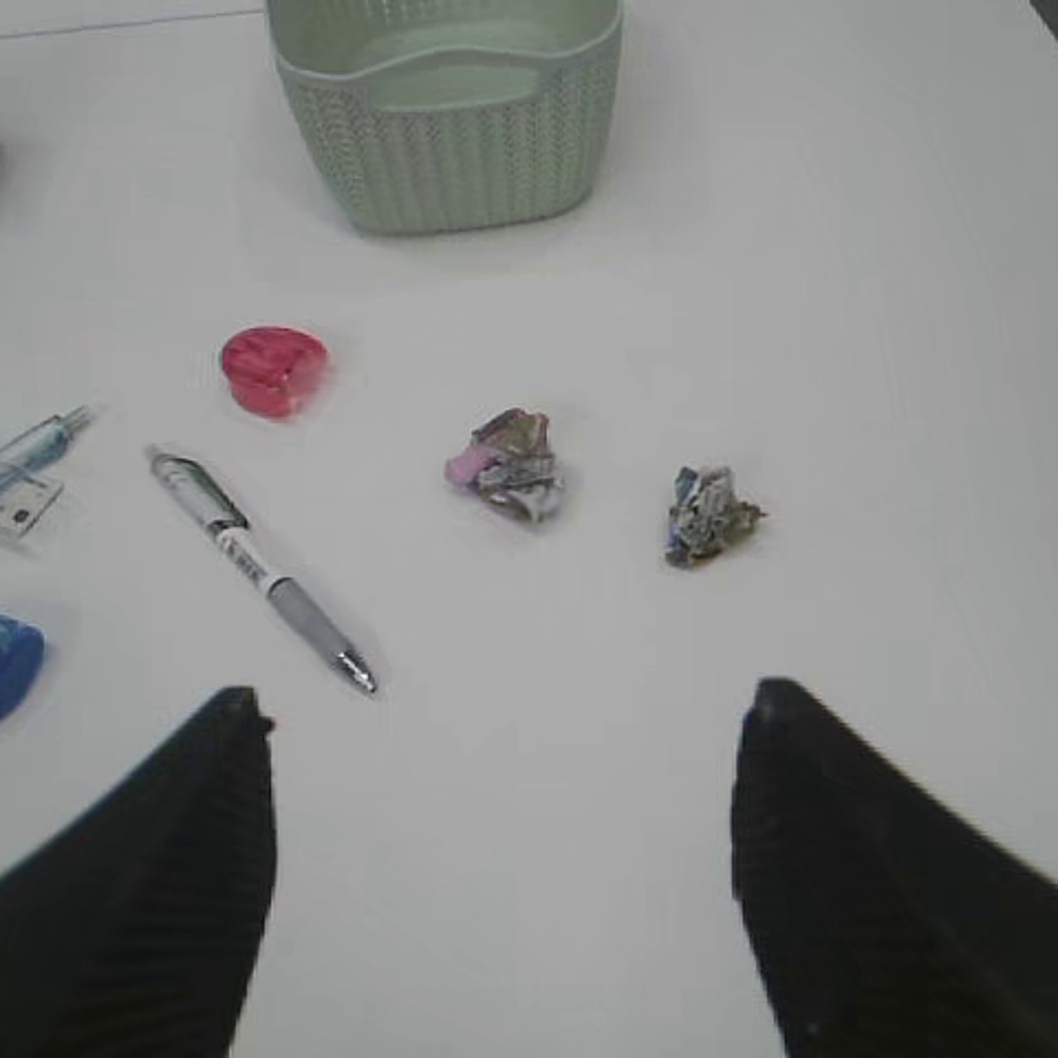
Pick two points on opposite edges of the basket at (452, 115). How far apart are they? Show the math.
Physical size ~ 13.4 cm
Edge pixels: (296, 116), (609, 116)
Apparent size = 609 - 296 = 313 px
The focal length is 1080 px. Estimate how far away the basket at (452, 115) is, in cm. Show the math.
Depth = focal length * physical size / apparent size = 1080 * 13.4 / 313 = 46.2 cm
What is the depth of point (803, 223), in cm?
49.9
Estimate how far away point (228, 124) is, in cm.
57.8
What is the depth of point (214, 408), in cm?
45.3
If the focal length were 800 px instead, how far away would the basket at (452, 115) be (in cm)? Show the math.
Depth = focal length * physical size / apparent size = 800 * 13.4 / 313 = 34.2 cm
